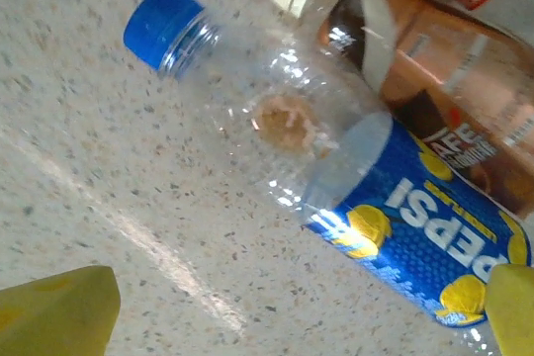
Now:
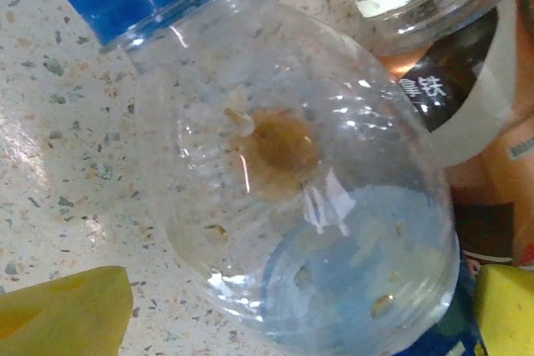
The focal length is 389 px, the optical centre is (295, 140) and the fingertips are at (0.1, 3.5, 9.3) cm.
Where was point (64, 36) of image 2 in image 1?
[150, 90]
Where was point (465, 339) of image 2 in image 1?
[412, 178]
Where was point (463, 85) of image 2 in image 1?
[359, 29]
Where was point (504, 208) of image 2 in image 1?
[422, 94]
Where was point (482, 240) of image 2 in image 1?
[426, 124]
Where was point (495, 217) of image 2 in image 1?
[422, 102]
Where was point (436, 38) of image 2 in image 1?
[330, 10]
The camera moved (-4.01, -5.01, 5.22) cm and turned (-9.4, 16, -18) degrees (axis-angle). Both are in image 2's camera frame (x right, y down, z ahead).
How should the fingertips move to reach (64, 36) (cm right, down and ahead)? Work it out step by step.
Match in image 1: (150, 90)
Lens distortion: small
Without the rotation = (150, 90) rotated by (9.4, -16, 18) degrees = (39, -62)
Shift in y = -62 − 36 = -98 px
Pixels from centre = -62 − 140 = -202 px
Depth = (focal length × move down − pixels from centre × move ahead) / shift = (389 × (-5.01) − (-202) × 5.22) / (-98) = (-1948.89 − (-1054.44)) / (-98) = -894.45 / (-98) = 9.1 cm
Right of the camera = (x − centre x) × depth / focal length = (64 − 295) × 9.1 / 389 = -5.4 cm
Down from the camera = (y − centre y) × depth / focal length = (36 − 140) × 9.1 / 389 = -2.4 cm
From the fingertips = (right, down, depth) − fingertips = (-5.4, -2.4, 9.1) − (0.1, 3.5, 9.3) = (-5.5, -5.9, -0.2) cm
Would closing now pinch that exact spot? no
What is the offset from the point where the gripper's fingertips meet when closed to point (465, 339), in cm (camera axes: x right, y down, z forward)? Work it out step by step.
Match in image 1: (412, 178)
Lens distortion: small
Without the rotation = (412, 178) rotated by (9.4, -16, 18) degrees = (294, 131)
Shift in y = 131 − 339 = -208 px
Pixels from centre = 131 − 140 = -9 px
Depth = (focal length × move down − pixels from centre × move ahead) / shift = (389 × (-5.01) − (-9) × 5.22) / (-208) = (-1948.89 − (-46.98)) / (-208) = -1901.91 / (-208) = 9.1 cm
Right of the camera = (x − centre x) × depth / focal length = (465 − 295) × 9.1 / 389 = 4.0 cm
Down from the camera = (y − centre y) × depth / focal length = (339 − 140) × 9.1 / 389 = 4.7 cm
From the fingertips = (right, down, depth) − fingertips = (4.0, 4.7, 9.1) − (0.1, 3.5, 9.3) = (3.9, 1.2, -0.2) cm
Would closing now pinch that exact spot? maybe
